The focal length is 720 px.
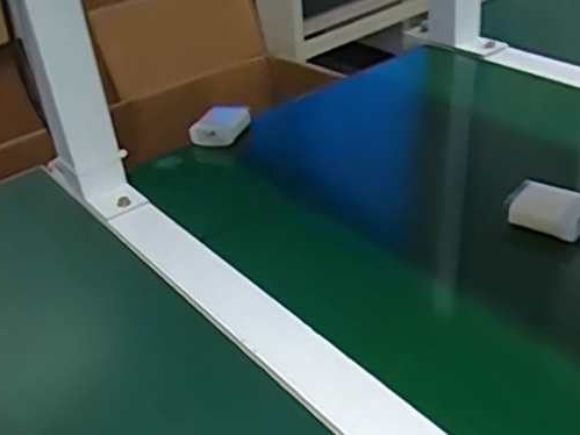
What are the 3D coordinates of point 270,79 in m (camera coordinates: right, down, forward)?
(-0.036, -0.253, 1.320)

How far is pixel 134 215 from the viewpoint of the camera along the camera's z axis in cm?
58.1

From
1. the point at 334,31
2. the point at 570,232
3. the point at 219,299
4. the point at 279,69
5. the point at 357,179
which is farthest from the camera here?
the point at 334,31

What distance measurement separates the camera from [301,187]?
2.665ft

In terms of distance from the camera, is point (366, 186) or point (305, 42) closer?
point (366, 186)

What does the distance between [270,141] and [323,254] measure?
0.728 feet

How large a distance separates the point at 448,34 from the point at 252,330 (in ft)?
1.383

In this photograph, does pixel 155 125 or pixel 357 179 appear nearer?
pixel 357 179

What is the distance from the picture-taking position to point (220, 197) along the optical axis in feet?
2.345

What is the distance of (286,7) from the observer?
178.0cm

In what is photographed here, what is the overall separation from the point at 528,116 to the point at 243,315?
1.377m

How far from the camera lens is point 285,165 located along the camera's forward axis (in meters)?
0.772

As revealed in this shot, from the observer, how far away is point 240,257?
0.800 metres

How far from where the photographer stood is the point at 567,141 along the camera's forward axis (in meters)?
1.785

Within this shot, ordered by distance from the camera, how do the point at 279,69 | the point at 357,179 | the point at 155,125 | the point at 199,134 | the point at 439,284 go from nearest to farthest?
1. the point at 199,134
2. the point at 357,179
3. the point at 439,284
4. the point at 155,125
5. the point at 279,69

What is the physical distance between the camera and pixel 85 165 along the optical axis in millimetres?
589

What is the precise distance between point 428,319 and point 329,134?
37.6 cm

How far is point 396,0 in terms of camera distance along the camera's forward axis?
2085mm

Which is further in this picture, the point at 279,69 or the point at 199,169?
the point at 279,69

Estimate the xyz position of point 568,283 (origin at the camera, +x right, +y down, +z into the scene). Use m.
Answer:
(0.675, 0.159, 1.769)

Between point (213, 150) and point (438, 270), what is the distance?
45.2 cm

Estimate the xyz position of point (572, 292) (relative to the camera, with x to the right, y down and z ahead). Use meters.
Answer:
(0.684, 0.182, 1.770)

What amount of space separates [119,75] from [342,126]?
3.625 ft
